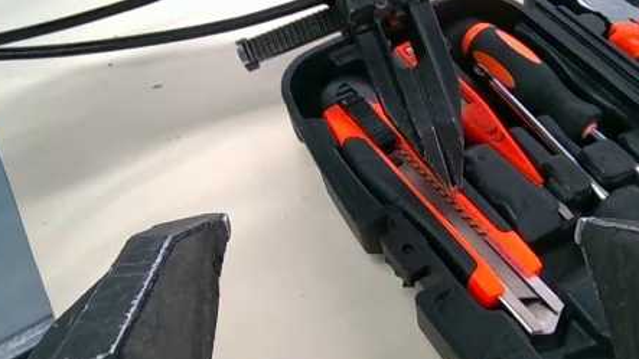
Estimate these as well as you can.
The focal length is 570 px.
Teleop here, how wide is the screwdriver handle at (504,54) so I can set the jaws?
Approximately 0.022 meters.

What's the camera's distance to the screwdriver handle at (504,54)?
About 0.281 meters.

